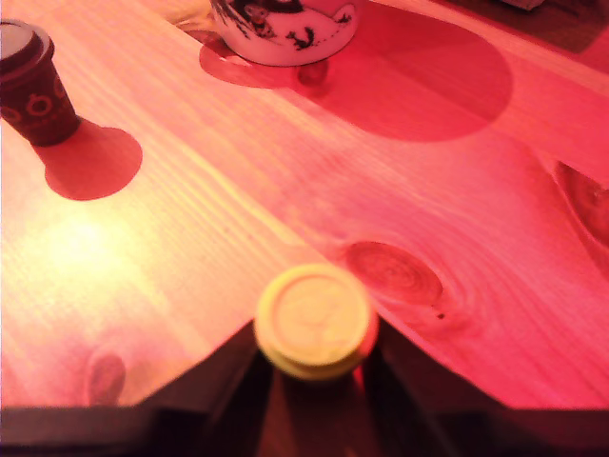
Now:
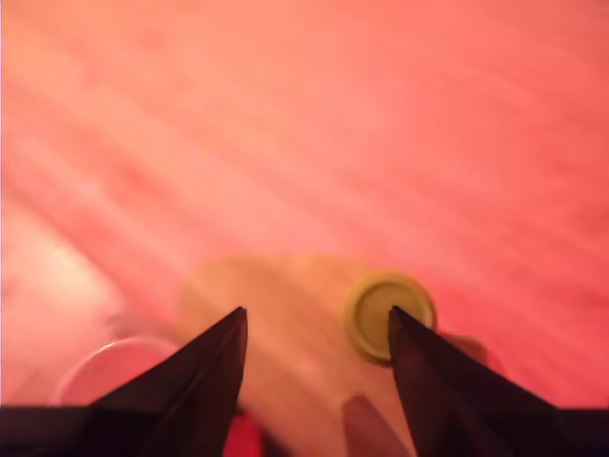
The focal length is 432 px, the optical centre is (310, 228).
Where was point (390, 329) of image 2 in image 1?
on the gripper
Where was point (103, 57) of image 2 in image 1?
out of view
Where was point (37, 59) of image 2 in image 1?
out of view
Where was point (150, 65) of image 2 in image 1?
out of view
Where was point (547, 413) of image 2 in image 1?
on the gripper
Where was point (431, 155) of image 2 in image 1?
out of view
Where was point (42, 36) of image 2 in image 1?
out of view
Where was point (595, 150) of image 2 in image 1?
out of view
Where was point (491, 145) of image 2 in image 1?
out of view
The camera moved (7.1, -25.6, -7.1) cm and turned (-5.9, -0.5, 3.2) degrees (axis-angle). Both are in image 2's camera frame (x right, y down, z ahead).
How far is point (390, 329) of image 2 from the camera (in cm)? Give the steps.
In image 1: it moves with the camera, so can't triangulate
Depth by eye ≈ 13.0 cm
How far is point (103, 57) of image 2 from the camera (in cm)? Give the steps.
In image 1: out of view, so can't triangulate
Depth by eye ≈ 25.2 cm
